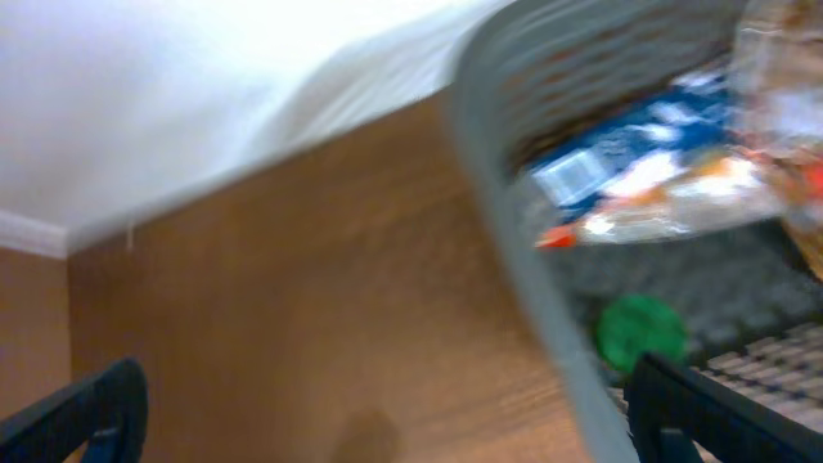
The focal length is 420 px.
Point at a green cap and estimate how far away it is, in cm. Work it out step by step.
Pixel: (639, 327)
Edge pixels: (597, 342), (683, 322)
Apparent span = sqrt((683 - 597)**2 + (342 - 322)**2) = 88 px
Physical span ~ 8.4 cm
Depth = focal length * physical span / apparent span = 420 * 8.4 / 88 = 40.1 cm
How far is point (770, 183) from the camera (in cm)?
35.3
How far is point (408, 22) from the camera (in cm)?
44.7
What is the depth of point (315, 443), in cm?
47.9
